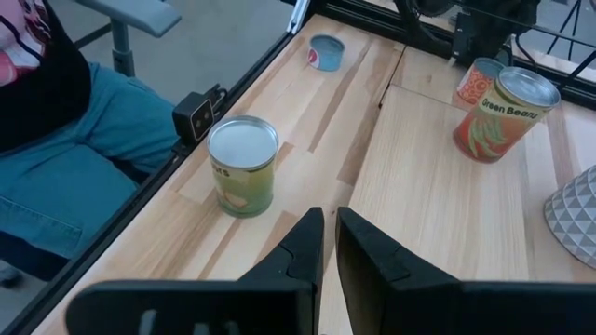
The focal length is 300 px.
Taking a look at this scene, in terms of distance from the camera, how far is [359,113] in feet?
1.621

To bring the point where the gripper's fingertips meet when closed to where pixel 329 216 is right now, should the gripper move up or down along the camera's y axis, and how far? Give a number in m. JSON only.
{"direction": "down", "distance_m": 0.037}

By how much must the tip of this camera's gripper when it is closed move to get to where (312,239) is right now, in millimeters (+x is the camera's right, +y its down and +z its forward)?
(-8, 0, -30)

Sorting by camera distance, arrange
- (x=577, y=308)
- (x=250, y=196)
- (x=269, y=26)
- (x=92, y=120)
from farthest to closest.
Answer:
(x=269, y=26) → (x=92, y=120) → (x=250, y=196) → (x=577, y=308)

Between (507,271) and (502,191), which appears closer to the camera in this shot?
(507,271)

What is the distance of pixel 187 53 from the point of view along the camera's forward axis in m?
1.784

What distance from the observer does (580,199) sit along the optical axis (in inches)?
14.52

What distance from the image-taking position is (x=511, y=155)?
16.82 inches

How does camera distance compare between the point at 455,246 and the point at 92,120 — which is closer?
the point at 455,246

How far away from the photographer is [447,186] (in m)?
0.377

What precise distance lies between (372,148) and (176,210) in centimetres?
25.2

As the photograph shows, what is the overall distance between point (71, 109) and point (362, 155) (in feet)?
1.718

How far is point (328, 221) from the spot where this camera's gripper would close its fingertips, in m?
0.259

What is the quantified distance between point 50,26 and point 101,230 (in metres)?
0.404

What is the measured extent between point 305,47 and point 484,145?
0.371 meters

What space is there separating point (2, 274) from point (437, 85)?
1.225 meters

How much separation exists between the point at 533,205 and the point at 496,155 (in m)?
0.112

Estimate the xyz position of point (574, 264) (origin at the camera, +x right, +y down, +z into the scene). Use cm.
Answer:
(34.5, 12.0, 38.4)

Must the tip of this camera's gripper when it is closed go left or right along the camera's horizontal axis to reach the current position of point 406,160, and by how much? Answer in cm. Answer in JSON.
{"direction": "right", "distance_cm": 12.5}

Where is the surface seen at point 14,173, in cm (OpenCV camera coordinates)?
(-46.7, 0.5, 49.1)

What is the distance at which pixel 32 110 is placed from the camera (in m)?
0.483

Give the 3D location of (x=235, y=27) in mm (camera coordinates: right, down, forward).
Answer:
(-448, -957, 2033)

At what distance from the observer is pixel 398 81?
57.4 centimetres

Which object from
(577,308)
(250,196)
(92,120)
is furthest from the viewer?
(92,120)

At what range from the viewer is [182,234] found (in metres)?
0.327

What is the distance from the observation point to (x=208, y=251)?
0.320 m
